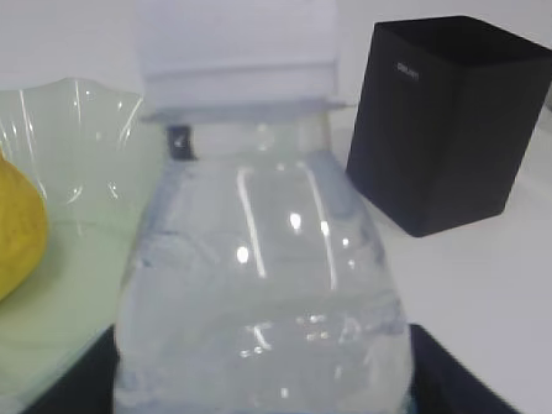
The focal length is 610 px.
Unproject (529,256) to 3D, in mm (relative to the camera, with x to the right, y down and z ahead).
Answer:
(127, 25, 312)

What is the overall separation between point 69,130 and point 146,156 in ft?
0.144

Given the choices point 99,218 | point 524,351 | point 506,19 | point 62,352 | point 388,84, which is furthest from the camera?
point 506,19

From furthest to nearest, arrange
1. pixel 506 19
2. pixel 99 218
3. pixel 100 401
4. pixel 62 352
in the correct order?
pixel 506 19 → pixel 99 218 → pixel 62 352 → pixel 100 401

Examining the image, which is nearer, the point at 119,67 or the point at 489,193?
the point at 489,193

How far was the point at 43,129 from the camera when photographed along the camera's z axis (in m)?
0.324

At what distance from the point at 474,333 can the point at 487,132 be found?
0.359 ft

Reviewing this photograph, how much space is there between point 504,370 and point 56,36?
1.432 ft

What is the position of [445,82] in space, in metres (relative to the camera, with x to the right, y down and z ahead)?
(0.083, -0.061, 0.303)

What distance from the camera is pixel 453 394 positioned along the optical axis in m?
0.092

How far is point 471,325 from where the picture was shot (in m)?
0.263

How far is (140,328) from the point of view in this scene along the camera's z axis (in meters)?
0.100

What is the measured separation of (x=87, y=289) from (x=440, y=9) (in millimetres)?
539

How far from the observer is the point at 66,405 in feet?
0.285

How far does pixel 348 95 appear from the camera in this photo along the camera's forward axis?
1.527 feet

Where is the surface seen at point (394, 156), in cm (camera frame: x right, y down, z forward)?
(6.5, -2.8, 33.9)

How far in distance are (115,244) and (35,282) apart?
0.132 feet

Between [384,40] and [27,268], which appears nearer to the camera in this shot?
[27,268]

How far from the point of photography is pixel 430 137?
0.315 m

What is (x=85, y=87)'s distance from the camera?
0.327 meters

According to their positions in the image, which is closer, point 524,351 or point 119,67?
point 524,351

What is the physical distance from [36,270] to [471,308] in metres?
0.195

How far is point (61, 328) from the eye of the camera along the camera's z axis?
24.0 cm
